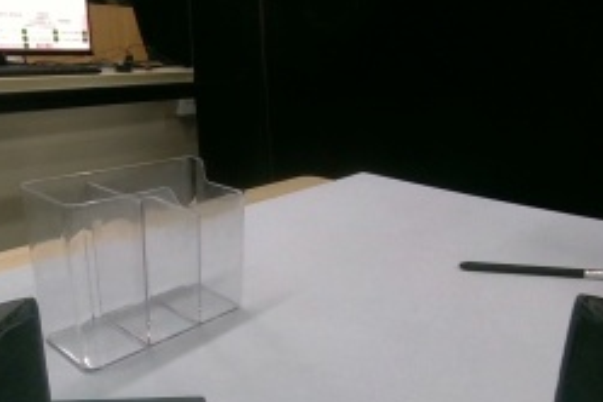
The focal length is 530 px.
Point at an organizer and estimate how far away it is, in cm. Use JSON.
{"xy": [134, 226], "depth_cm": 28.9}
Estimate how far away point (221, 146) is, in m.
1.599
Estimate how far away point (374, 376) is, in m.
0.309
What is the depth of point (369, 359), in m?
0.327
